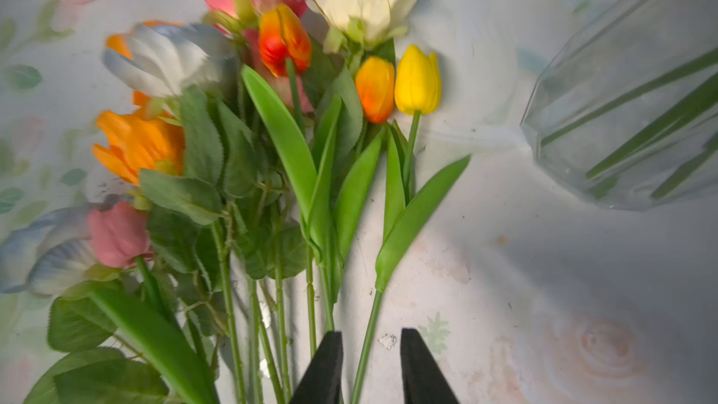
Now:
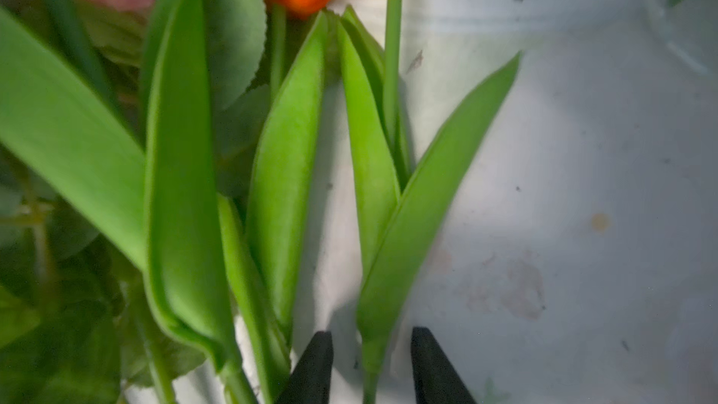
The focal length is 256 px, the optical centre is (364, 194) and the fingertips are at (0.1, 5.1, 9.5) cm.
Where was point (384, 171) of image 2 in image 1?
[399, 196]
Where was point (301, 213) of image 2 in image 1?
[360, 207]
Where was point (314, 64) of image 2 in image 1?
[376, 147]
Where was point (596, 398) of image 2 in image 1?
[492, 331]
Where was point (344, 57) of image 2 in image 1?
[389, 144]
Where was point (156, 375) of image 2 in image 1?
[277, 274]
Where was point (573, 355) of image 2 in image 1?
[482, 306]
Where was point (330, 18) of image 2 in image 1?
[386, 126]
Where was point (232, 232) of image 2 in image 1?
[330, 211]
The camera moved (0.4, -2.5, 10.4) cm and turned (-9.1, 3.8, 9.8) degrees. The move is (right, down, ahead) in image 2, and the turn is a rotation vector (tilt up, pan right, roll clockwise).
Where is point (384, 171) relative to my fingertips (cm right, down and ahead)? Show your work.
Same point in image 1: (399, 196)
Lens distortion: small, but non-square pixels can throw off triangulation
Estimated depth ≈ 8.8 cm
Right of the camera = (x − centre x) × depth ÷ focal length = (384 − 364) × 8.8 ÷ 256 = 0.7 cm
Down from the camera = (y − centre y) × depth ÷ focal length = (171 − 194) × 8.8 ÷ 256 = -0.8 cm
From the fingertips = (right, down, depth) − fingertips = (0.7, -0.8, 8.8) − (0.1, 5.1, 9.5) = (0.6, -5.9, -0.7) cm
Between the fingers? no
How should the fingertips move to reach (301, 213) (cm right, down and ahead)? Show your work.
Same point in image 1: (360, 207)
Lens distortion: small
Corrected for the turn = (360, 207) rotated by (9.1, -3.8, -9.8) degrees = (342, 168)
Shift in y = 168 − 213 = -45 px
Pixels from centre = 168 − 194 = -26 px
Depth = (focal length × move down − pixels from centre × move ahead) ÷ shift = (256 × (-2.5) − (-26) × 10.4) ÷ (-45) = (-640 − (-270.4)) ÷ (-45) = -369.6 ÷ (-45) = 8.2 cm
Right of the camera = (x − centre x) × depth ÷ focal length = (301 − 364) × 8.2 ÷ 256 = -2.0 cm
Down from the camera = (y − centre y) × depth ÷ focal length = (213 − 194) × 8.2 ÷ 256 = 0.6 cm
From the fingertips = (right, down, depth) − fingertips = (-2.0, 0.6, 8.2) − (0.1, 5.1, 9.5) = (-2.1, -4.5, -1.3) cm
Between the fingers? no
